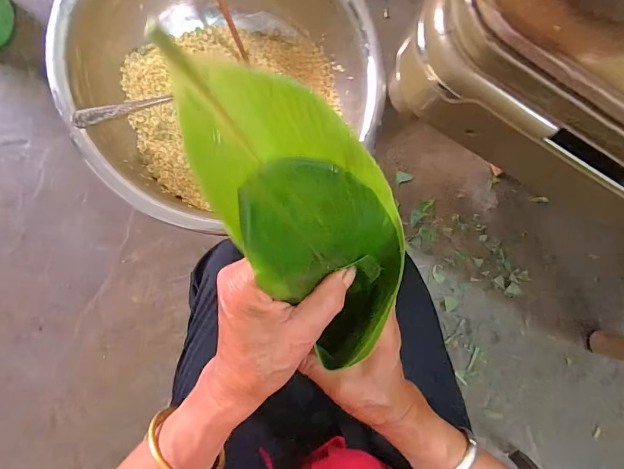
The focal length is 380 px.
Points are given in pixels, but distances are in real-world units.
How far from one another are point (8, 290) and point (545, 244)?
147.6cm

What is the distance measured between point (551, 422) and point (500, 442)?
0.528 ft

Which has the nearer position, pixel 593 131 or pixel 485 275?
pixel 593 131

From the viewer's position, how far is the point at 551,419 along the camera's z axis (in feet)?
3.566

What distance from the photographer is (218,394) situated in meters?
0.237

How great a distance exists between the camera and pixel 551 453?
3.639 feet

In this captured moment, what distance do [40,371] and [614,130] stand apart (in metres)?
1.177

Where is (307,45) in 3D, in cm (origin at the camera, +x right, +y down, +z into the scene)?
(-0.6, -24.6, 49.6)

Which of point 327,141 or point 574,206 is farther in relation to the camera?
point 574,206

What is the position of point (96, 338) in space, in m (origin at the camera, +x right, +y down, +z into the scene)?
(-0.527, 0.254, 0.929)

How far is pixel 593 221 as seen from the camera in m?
1.114

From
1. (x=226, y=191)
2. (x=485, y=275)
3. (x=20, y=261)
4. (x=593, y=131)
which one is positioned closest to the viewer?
(x=226, y=191)

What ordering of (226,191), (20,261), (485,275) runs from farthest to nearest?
(485,275)
(20,261)
(226,191)

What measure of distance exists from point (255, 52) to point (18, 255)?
831mm

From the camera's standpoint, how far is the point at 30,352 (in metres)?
0.923

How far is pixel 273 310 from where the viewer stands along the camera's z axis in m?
0.225

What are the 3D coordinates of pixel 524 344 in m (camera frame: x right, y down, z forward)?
(0.597, 0.308, 1.066)

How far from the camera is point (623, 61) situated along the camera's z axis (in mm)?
295

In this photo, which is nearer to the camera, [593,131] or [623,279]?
[593,131]

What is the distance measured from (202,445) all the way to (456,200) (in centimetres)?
93.2

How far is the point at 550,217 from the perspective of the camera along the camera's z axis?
45.07 inches

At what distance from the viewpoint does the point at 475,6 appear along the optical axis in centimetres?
26.1

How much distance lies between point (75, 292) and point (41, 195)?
0.823ft
